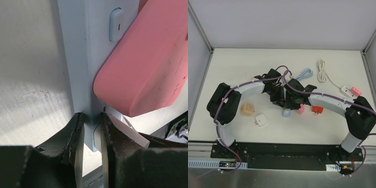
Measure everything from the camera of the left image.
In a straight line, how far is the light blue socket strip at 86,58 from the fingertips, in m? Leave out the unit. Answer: 0.064
